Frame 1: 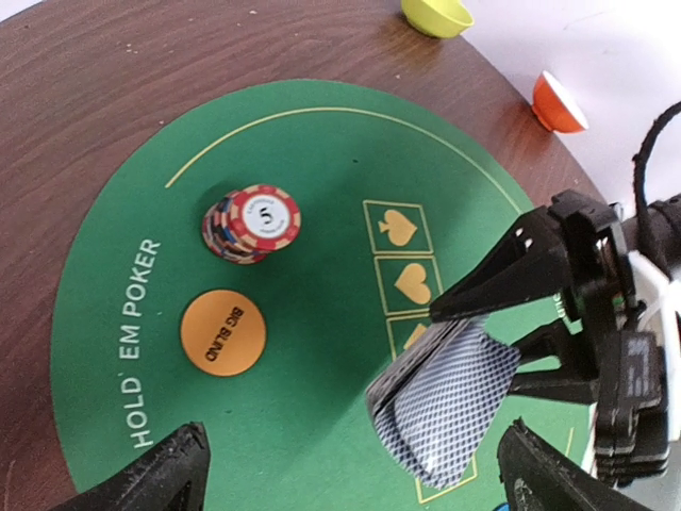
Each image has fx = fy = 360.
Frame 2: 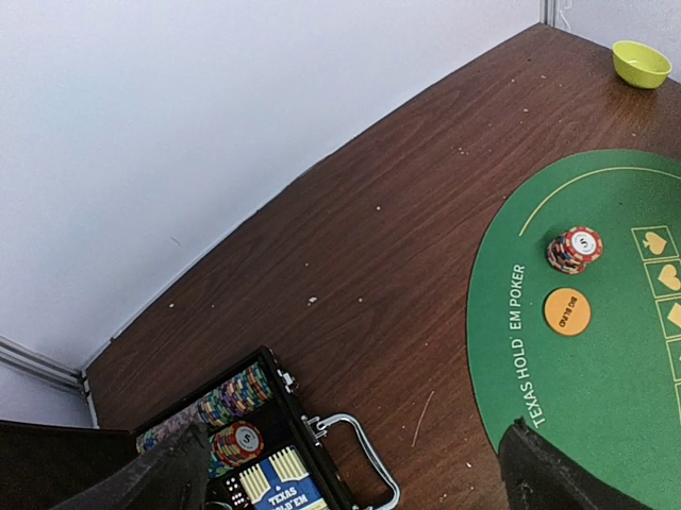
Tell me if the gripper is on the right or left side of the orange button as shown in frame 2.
left
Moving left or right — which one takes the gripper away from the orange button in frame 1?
right
